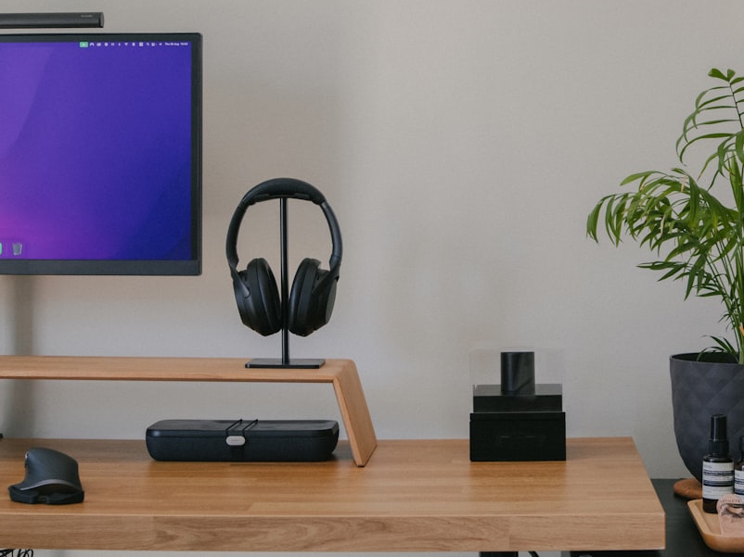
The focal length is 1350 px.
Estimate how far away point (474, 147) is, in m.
1.990
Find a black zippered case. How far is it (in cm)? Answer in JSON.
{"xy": [241, 440], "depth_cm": 178.0}
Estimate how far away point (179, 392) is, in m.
2.014
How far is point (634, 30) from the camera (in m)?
1.982
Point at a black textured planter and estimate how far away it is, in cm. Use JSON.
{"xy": [733, 401], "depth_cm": 168.3}
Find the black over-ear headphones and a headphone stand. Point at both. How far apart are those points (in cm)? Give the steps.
Black over-ear headphones: at (262, 280), depth ≈ 179.3 cm
Headphone stand: at (284, 311), depth ≈ 182.3 cm
Gap across the image ≈ 5.0 cm
Depth gap = 182.3 - 179.3 = 3.0 cm
Distance = sqrt(gap across the image^2 + depth gap^2) = sqrt(5.0^2 + 3.0^2) = 5.8 cm
